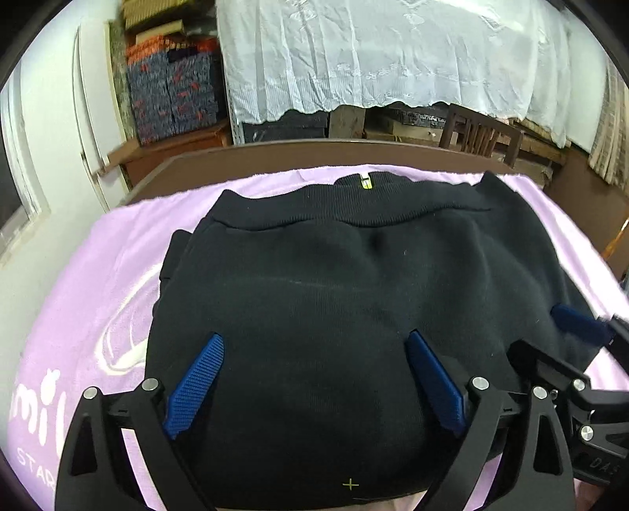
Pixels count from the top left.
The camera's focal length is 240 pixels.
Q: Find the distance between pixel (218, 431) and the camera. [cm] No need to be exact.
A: The depth is 8 cm.
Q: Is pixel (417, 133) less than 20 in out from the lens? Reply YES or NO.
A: NO
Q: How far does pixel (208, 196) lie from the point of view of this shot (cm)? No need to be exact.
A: It's roughly 29 cm from the lens.
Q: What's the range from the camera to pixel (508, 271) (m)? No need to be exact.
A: It's 0.13 m away.
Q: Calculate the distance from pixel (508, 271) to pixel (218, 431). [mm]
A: Approximately 195 mm.
